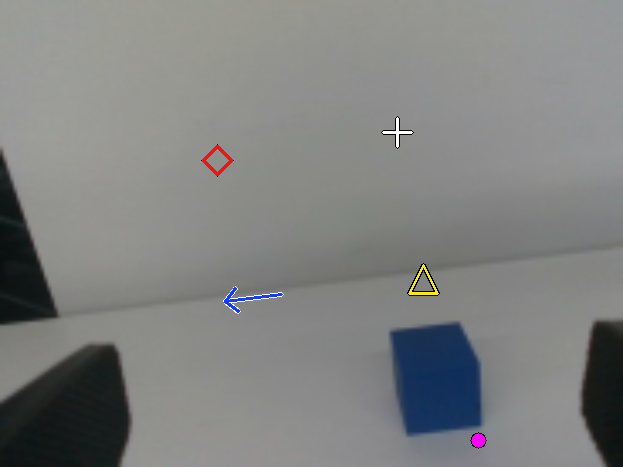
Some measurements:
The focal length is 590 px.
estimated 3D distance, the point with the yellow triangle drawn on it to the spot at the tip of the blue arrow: 20.3 cm
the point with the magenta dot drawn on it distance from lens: 37.9 cm
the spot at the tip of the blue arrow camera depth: 60.3 cm
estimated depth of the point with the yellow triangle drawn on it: 59.0 cm
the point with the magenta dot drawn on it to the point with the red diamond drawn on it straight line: 36.2 cm
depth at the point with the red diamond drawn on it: 59.4 cm
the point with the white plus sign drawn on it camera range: 58.6 cm
